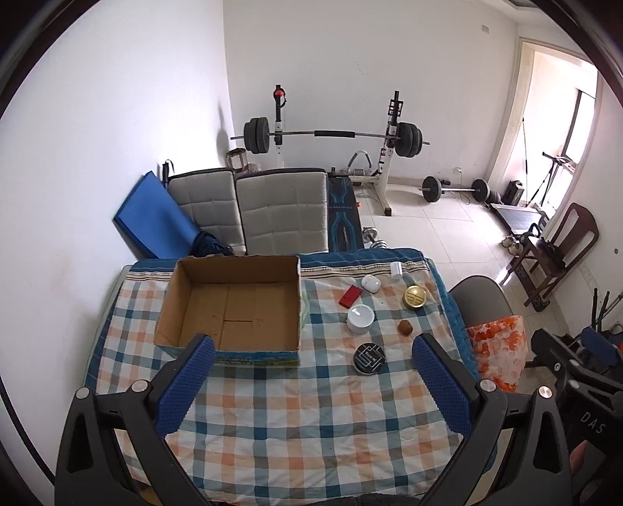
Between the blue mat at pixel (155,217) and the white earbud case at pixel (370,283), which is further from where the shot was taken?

Probably the blue mat.

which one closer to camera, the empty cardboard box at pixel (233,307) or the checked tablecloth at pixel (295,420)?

Looks like the checked tablecloth.

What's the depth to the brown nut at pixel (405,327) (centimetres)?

Looks like 56.6 centimetres.

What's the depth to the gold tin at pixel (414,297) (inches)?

Roughly 23.9 inches.

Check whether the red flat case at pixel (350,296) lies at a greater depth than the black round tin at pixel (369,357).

yes

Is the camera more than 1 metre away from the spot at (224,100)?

yes

